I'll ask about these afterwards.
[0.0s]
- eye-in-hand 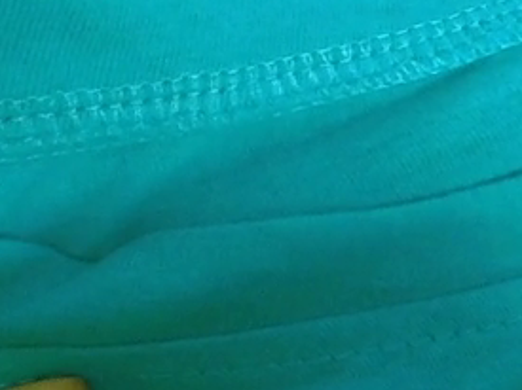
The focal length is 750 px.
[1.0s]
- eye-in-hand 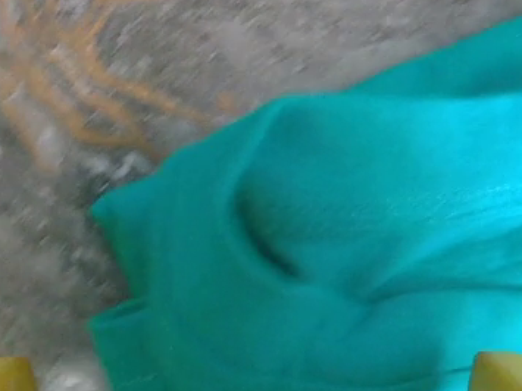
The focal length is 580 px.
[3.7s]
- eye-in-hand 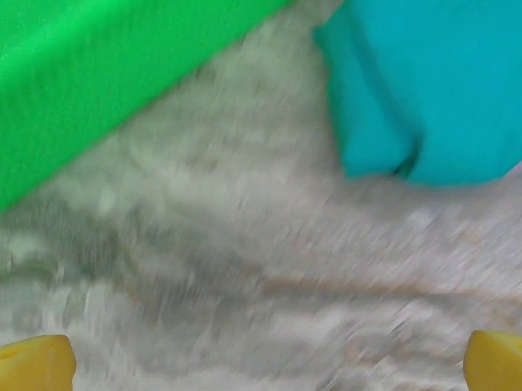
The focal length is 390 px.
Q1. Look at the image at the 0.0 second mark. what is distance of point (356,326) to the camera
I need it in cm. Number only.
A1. 8.7

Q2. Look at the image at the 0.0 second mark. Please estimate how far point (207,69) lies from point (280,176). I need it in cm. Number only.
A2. 1.5

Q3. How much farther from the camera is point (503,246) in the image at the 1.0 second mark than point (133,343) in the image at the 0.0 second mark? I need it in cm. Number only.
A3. 2.3

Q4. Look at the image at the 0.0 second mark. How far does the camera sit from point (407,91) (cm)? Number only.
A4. 8.8

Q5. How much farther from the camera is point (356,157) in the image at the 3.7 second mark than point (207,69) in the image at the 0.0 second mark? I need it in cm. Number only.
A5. 11.0

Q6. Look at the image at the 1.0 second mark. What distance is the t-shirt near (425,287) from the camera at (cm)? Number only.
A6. 9.9

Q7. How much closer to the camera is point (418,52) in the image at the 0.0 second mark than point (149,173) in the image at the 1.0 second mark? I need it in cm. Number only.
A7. 2.1

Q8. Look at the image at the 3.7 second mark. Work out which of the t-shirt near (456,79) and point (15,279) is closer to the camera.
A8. t-shirt near (456,79)

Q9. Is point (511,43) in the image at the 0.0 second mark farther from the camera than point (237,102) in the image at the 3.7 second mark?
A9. Nope.

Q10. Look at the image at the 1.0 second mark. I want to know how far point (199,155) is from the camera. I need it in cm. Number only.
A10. 9.8

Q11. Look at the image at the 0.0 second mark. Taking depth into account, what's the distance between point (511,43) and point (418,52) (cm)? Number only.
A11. 1.4

